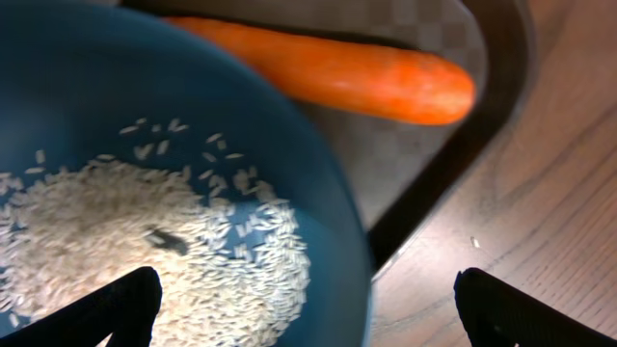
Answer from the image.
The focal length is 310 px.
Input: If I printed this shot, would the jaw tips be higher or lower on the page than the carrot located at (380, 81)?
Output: lower
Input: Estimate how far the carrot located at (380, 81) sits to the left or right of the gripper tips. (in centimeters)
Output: 3 cm right
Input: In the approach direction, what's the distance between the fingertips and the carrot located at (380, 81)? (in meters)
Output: 0.06 m
